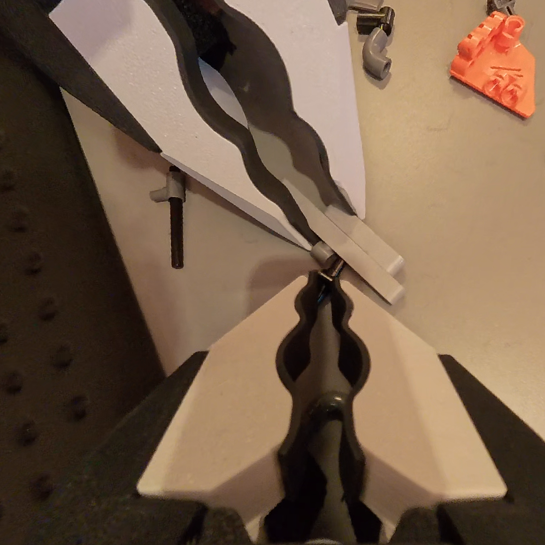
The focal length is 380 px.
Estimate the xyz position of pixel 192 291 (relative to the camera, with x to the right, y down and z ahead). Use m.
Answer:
(-0.034, 0.010, 0.175)

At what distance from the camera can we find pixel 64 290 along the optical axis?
17.1 centimetres

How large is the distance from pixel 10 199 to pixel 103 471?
16.3cm

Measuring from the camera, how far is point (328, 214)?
0.517ft

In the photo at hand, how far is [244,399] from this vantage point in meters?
0.079

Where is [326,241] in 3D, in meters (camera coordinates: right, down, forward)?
(0.023, -0.011, 0.155)

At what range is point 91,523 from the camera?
5.9 centimetres

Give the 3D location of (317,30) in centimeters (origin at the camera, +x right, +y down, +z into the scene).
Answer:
(1.4, -6.6, 11.3)

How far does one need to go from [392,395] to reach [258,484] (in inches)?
1.29

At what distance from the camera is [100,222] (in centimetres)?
19.2

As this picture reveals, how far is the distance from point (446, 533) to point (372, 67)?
0.175m

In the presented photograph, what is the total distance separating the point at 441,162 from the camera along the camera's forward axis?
0.155 m

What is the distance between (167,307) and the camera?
177mm

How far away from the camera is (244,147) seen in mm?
132

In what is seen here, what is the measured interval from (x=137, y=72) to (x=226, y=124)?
0.028 m

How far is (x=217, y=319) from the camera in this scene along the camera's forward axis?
0.168 m
